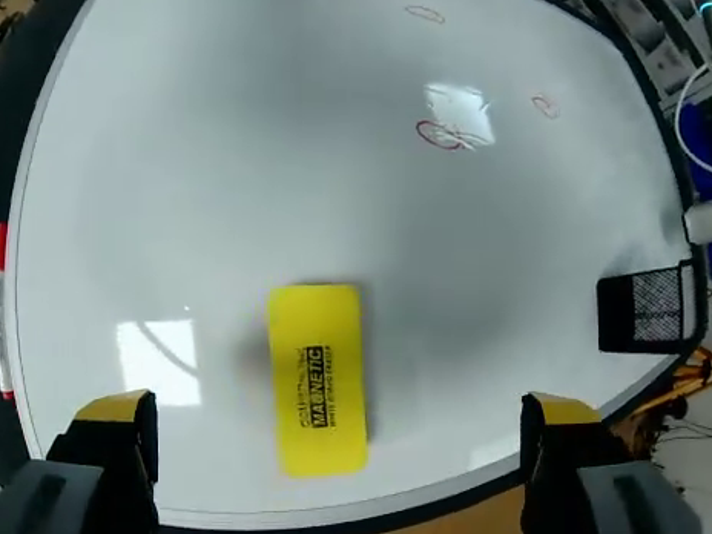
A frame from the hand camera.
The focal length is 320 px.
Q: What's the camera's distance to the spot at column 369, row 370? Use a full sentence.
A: The distance from the camera to the spot at column 369, row 370 is 7.6in.
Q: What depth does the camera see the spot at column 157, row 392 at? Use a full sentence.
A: From the lens, the spot at column 157, row 392 is about 6.4in away.
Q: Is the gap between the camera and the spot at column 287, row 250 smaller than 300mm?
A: Yep
